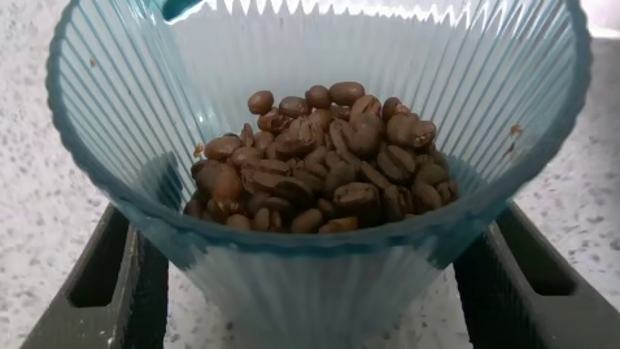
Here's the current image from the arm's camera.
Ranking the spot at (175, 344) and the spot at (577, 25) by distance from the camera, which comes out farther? My answer is the spot at (175, 344).
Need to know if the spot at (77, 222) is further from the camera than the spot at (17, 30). no
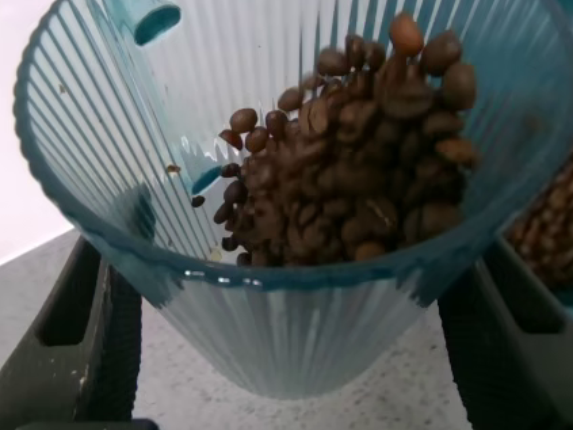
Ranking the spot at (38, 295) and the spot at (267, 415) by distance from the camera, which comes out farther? My answer is the spot at (38, 295).
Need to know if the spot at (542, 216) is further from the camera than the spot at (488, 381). yes
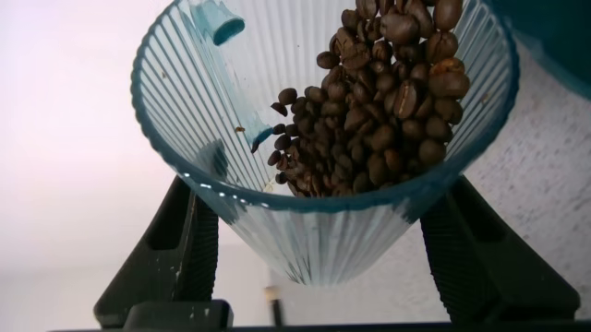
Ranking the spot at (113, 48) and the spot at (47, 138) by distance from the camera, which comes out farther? My answer is the spot at (47, 138).
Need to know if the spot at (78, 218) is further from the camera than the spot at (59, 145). yes
